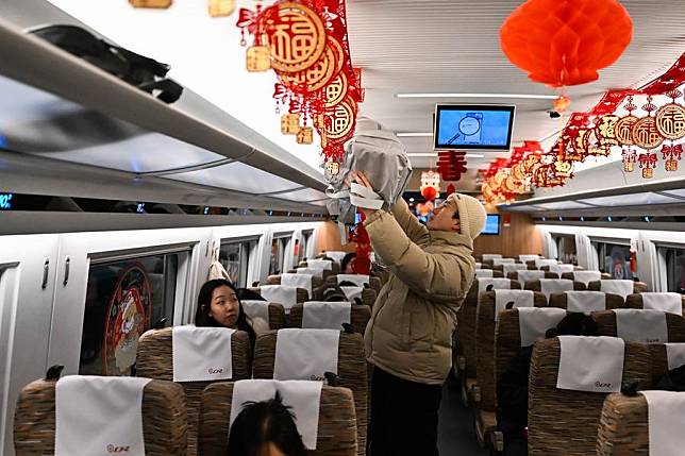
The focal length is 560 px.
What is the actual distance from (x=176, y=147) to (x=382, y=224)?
100 cm

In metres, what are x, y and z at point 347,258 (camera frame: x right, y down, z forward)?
(0.08, 0.51, 9.30)

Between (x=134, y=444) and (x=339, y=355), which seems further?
(x=339, y=355)

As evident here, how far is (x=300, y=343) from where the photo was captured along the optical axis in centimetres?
323

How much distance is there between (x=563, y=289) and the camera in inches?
301

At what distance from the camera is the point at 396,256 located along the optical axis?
104 inches

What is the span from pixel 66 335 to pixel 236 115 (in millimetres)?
3227

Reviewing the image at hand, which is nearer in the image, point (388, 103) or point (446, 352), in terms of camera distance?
point (446, 352)

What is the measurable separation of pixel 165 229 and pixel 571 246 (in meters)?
14.6

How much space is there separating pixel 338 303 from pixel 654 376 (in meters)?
2.22

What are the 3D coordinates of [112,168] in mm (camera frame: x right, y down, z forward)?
(-1206, -312, 2947)

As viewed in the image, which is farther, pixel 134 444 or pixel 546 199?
pixel 546 199

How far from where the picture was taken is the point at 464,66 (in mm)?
5840

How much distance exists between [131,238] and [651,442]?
12.8 feet

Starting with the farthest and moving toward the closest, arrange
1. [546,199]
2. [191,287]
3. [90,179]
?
1. [546,199]
2. [191,287]
3. [90,179]

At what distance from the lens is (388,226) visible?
2.61m

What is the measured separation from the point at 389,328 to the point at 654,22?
11.4 ft

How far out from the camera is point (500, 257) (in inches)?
586

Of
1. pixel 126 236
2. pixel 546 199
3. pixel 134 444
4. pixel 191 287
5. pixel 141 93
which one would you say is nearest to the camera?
pixel 141 93

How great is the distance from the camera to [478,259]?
17.0 m

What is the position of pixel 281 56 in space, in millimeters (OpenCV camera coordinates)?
(-266, -744, 2445)

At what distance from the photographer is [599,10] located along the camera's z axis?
209 centimetres

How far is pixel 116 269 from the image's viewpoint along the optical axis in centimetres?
470
